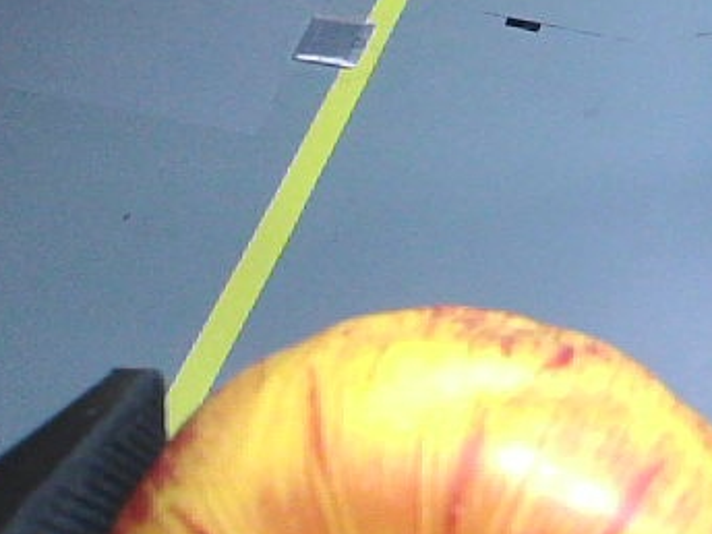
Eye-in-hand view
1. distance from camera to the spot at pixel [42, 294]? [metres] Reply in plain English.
In this image, the depth of the spot at pixel [42, 294] is roughly 1.592m.
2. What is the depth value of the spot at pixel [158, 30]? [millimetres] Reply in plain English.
In camera coordinates, the spot at pixel [158, 30] has a depth of 1887mm.
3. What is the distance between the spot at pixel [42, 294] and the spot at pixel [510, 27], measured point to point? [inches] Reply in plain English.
Going straight from the spot at pixel [42, 294] to the spot at pixel [510, 27] covers 34.5in.
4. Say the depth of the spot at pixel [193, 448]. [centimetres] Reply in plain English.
The distance from the camera to the spot at pixel [193, 448] is 10.8cm.
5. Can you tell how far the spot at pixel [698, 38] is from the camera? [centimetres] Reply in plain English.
Measured from the camera, the spot at pixel [698, 38] is 166.6cm away.
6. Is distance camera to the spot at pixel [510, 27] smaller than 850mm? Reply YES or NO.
NO
